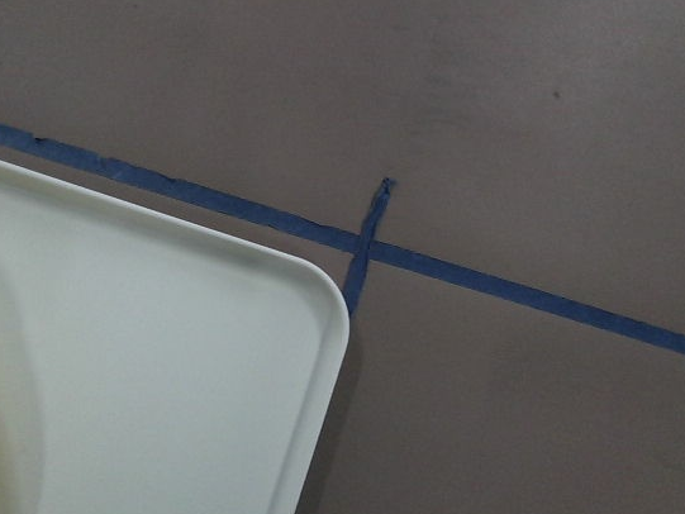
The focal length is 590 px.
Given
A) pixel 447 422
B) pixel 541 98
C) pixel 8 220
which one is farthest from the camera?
pixel 541 98

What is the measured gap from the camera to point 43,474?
261 mm

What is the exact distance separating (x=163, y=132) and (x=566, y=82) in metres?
0.215

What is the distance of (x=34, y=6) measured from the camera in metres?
0.282

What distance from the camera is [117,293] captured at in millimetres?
274

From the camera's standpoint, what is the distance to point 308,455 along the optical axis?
27.6 cm

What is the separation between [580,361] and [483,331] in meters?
0.056

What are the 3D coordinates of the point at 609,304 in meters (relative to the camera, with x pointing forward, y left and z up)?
(0.317, -0.142, -0.025)

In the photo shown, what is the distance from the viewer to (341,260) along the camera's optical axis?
295 millimetres

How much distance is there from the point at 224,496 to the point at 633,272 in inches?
9.47

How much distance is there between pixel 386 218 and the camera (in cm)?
30.1

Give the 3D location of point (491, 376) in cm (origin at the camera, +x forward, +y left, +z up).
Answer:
(30.2, -7.6, -6.1)

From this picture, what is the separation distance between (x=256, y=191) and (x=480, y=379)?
14.8 cm

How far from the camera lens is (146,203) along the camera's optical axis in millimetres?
282

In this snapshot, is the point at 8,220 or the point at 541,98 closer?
the point at 8,220

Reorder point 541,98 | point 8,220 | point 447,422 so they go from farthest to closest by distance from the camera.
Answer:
point 541,98 → point 447,422 → point 8,220

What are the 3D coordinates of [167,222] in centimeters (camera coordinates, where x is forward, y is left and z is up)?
(27.4, 8.2, 1.6)

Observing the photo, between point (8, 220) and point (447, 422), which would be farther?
point (447, 422)

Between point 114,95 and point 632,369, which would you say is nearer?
point 114,95

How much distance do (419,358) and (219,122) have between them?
155 millimetres

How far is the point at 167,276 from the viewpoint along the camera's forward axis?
0.913ft

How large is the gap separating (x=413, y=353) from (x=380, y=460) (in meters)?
0.054

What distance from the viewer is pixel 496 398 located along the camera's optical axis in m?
0.302
